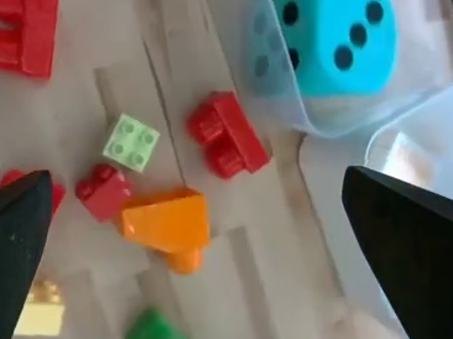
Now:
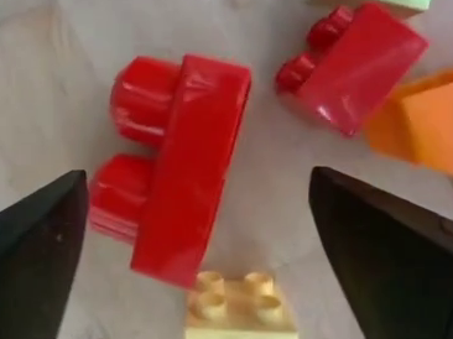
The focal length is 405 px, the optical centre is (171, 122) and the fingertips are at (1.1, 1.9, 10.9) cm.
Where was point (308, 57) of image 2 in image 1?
[91, 187]
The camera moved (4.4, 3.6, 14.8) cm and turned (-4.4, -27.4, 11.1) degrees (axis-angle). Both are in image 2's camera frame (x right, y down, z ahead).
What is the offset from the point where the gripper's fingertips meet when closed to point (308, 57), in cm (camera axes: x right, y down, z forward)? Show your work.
Same point in image 1: (91, 187)
Lens distortion: small
Corrected for the turn = (91, 187) rotated by (4.4, 27.4, -11.1) degrees = (299, 151)
Shift in y = 151 - 57 = 94 px
Pixels from centre = 151 - 122 = 29 px
Depth = (focal length * move down - pixels from centre * move ahead) / shift = (405 * 3.6 - 29 * 14.8) / 94 = (1458 - 429.2) / 94 = 1028.8 / 94 = 10.9 cm
Right of the camera = (x - centre x) * depth / focal length = (308 - 171) * 10.9 / 405 = 3.7 cm
Down from the camera = (y - centre y) * depth / focal length = (57 - 122) * 10.9 / 405 = -1.7 cm
From the fingertips = (right, down, depth) - fingertips = (3.7, -1.7, 10.9) - (1.1, 1.9, 10.9) = (2.6, -3.6, 0.0) cm
Would closing now pinch that exact spot? no
